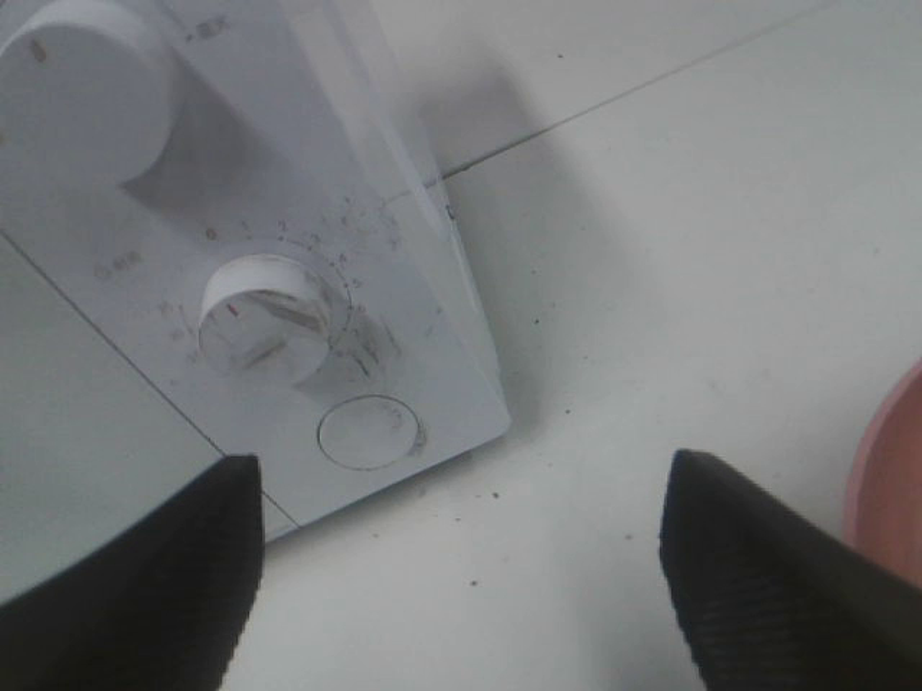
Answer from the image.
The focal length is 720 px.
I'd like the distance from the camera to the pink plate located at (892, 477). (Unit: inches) Approximately 7.6 in
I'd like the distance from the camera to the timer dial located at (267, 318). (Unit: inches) Approximately 7.9 in
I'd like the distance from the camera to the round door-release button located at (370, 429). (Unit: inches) Approximately 10.0 in
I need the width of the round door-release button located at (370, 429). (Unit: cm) Approximately 3.5 cm
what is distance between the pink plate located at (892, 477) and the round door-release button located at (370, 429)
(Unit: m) Approximately 0.158 m
